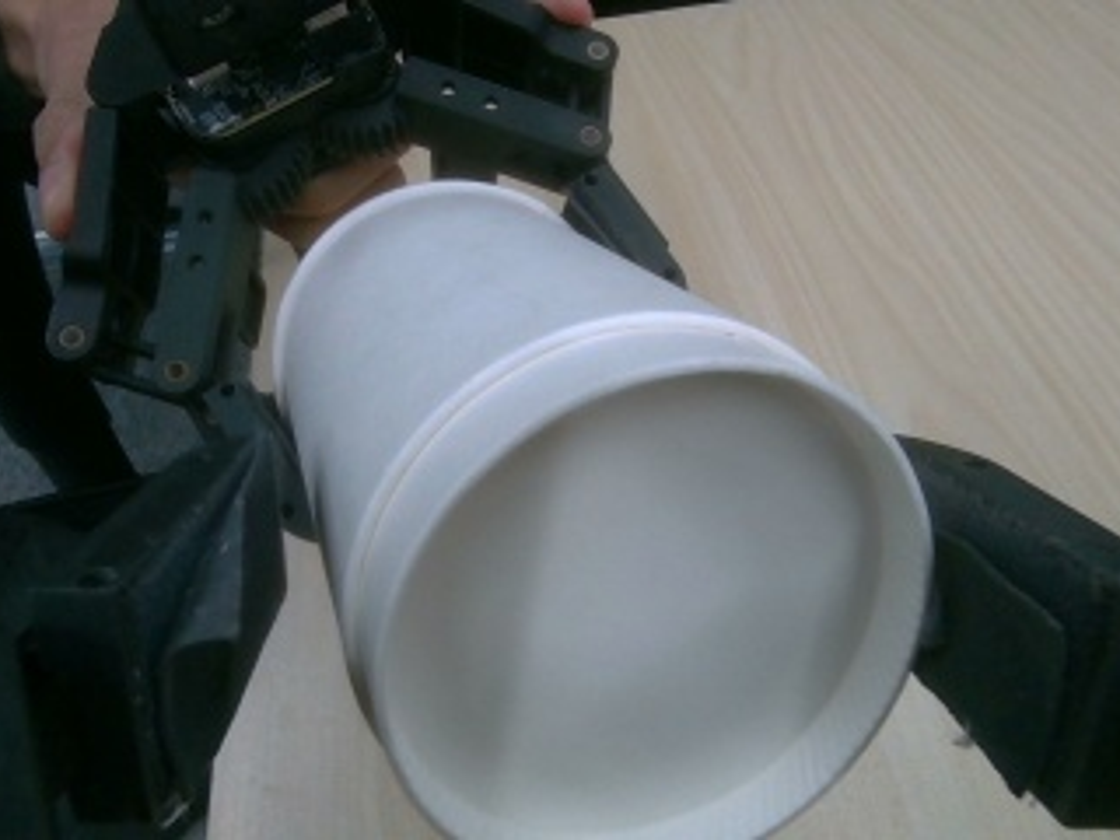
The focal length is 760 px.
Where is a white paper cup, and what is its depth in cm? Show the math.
Location: (621, 519)
Endpoints: (333, 577), (885, 432)
Size in the image = sqrt((885 - 333)^2 + (577 - 432)^2) = 571 px
Real size: about 5.2 cm
Distance from the camera = focal length * real size / size in the image = 760 * 5.2 / 571 = 6.9 cm
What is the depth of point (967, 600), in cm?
7.6
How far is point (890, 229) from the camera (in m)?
0.312
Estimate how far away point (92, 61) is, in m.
0.168
